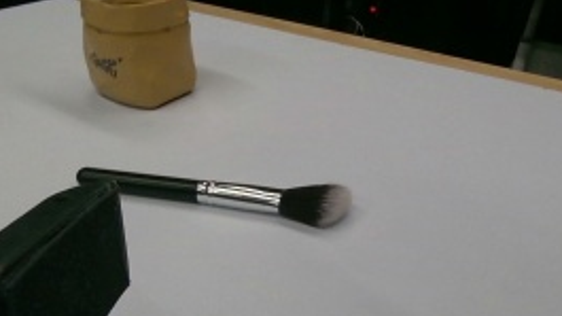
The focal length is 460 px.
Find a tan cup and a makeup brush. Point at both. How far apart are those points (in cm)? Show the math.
Tan cup: pixel (138, 56), depth ≈ 32.2 cm
Makeup brush: pixel (314, 204), depth ≈ 23.0 cm
Offset across the image ≈ 15.7 cm
Depth offset = 32.2 - 23.0 = 9.2 cm
Total distance = sqrt(offset across the image^2 + depth offset^2) = sqrt(15.7^2 + 9.2^2) = 18.2 cm
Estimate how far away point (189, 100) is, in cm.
35.8
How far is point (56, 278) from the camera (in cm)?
6.6
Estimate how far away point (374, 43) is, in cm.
54.7
